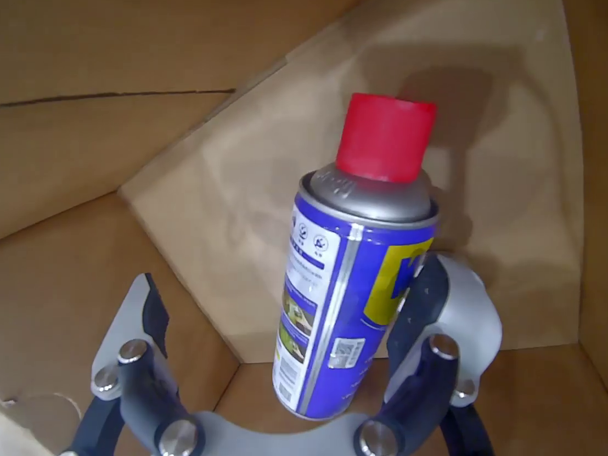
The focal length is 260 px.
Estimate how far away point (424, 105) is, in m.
0.085
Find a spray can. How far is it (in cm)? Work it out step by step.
Pixel: (354, 289)
Opposite edges: (289, 250), (418, 267)
Apparent size = sqrt((418 - 289)^2 + (267 - 250)^2) = 130 px
Actual size ≈ 5.5 cm
Distance from the camera = focal length * actual size / apparent size = 260 * 5.5 / 130 = 11.0 cm
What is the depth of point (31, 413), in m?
0.149
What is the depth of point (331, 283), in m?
0.110
